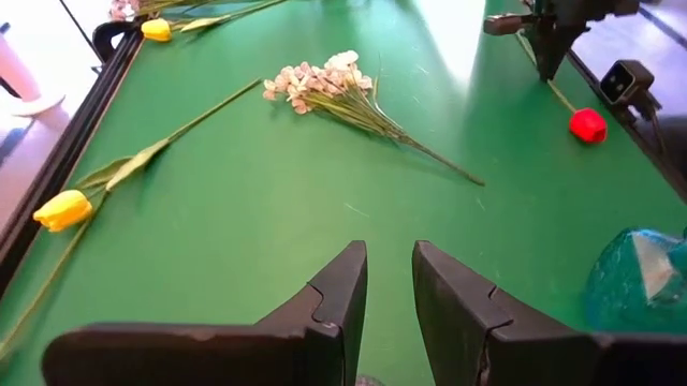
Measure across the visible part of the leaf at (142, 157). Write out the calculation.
Physical span ≈ 9.3 cm
Edge pixels: (105, 187), (167, 138)
Apparent span = √((167 - 105)² + (187 - 138)²) = 79 px
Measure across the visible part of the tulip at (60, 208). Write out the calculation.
Physical span ≈ 3.2 cm
Edge pixels: (53, 198), (72, 225)
Apparent span = √((72 - 53)² + (225 - 198)²) = 33 px
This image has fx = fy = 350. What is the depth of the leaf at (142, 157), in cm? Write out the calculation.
Depth = focal length · physical span / apparent span = 350 · 9.3 / 79 = 41.2 cm
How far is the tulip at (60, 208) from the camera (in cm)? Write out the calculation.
Depth = focal length · physical span / apparent span = 350 · 3.2 / 33 = 33.9 cm
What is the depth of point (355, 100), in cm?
47.6
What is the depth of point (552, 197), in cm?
38.6
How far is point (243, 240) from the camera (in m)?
0.358
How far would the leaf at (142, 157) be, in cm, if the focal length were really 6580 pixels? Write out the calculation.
Depth = focal length · physical span / apparent span = 6580 · 9.3 / 79 = 774.6 cm
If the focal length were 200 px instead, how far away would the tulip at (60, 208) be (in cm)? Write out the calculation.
Depth = focal length · physical span / apparent span = 200 · 3.2 / 33 = 19.4 cm
